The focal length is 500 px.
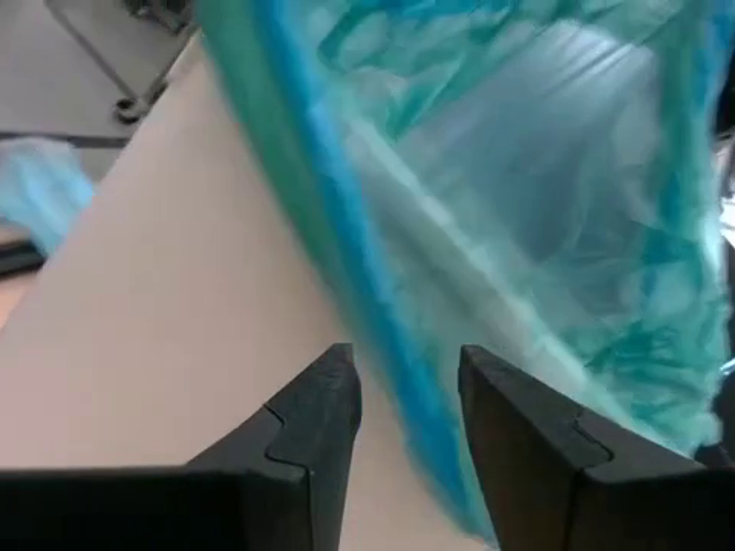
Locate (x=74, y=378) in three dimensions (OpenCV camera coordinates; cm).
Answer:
(-11.1, 3.9, 18.6)

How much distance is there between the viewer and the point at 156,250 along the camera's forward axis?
16.4cm

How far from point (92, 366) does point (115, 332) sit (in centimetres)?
1.9

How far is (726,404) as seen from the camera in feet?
7.312

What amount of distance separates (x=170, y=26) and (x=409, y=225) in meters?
4.624

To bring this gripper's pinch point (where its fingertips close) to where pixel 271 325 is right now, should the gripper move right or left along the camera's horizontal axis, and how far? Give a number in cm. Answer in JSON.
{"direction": "left", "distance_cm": 4.1}

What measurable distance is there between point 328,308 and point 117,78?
312.8cm

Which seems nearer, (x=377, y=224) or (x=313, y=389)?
(x=313, y=389)

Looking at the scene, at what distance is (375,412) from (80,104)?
2637mm

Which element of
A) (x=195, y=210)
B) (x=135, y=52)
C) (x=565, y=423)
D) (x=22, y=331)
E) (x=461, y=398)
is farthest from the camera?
(x=135, y=52)

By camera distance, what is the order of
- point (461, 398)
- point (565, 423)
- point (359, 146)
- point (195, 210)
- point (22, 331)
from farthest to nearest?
point (22, 331), point (195, 210), point (359, 146), point (461, 398), point (565, 423)

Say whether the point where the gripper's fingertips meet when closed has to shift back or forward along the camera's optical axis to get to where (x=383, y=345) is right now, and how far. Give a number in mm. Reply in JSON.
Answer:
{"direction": "forward", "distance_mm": 28}

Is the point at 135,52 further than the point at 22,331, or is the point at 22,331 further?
the point at 135,52

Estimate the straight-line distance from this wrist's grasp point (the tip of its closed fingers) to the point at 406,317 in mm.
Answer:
29

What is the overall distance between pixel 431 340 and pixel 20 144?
1.322ft

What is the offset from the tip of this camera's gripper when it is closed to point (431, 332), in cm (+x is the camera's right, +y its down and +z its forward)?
(0.9, -0.3, 3.5)

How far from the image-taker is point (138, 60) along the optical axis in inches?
122.93

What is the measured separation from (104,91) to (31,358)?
2.838 metres

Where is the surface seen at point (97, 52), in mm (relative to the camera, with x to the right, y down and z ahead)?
(-1523, -1256, 2776)

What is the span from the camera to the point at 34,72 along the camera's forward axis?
2180 millimetres

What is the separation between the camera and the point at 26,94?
2016 millimetres

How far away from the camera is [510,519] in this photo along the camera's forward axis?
0.254 feet

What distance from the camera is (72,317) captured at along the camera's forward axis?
180 mm

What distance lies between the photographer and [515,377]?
0.085 metres

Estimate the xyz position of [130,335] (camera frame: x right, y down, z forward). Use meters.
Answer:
(-0.084, 0.022, 0.175)

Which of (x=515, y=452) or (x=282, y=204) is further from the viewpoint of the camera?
(x=282, y=204)

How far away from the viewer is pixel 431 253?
0.138 meters
